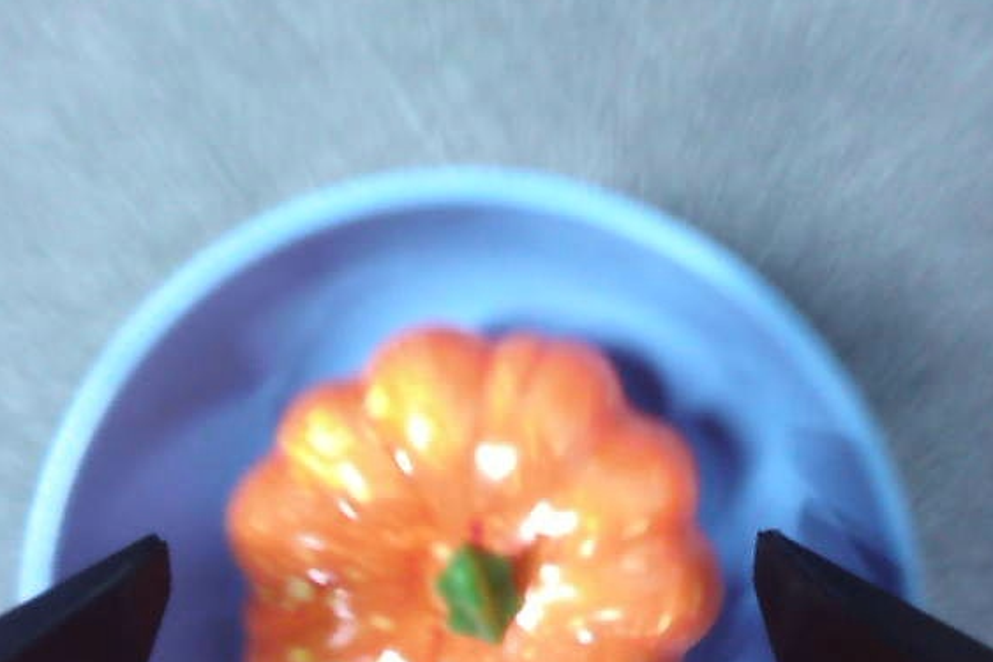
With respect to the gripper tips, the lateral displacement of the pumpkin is 2 mm to the right.
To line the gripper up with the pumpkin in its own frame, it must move 5 mm up.
